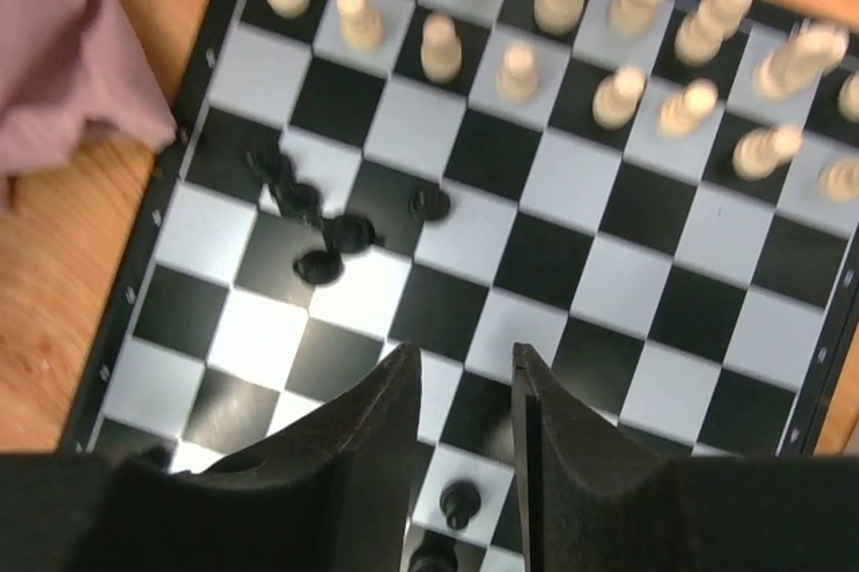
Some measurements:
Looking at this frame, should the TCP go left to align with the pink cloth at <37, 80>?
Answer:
yes
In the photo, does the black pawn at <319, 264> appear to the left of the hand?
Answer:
yes
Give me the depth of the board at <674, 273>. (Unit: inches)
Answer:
8.9 inches
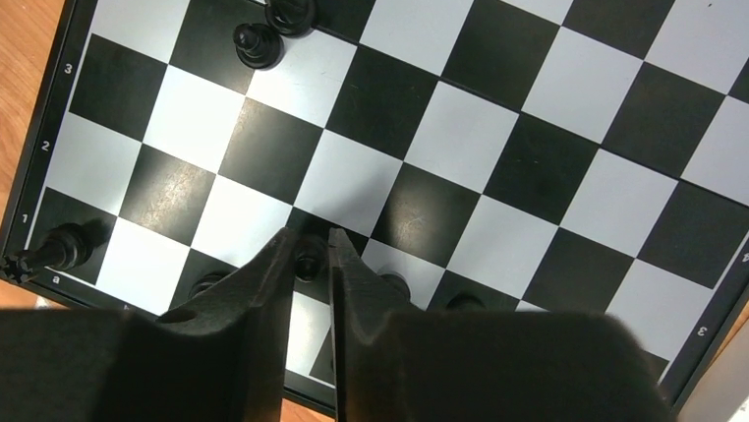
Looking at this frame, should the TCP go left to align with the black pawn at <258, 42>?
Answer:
yes
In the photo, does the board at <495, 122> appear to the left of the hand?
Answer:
no
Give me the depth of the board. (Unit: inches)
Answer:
6.0 inches
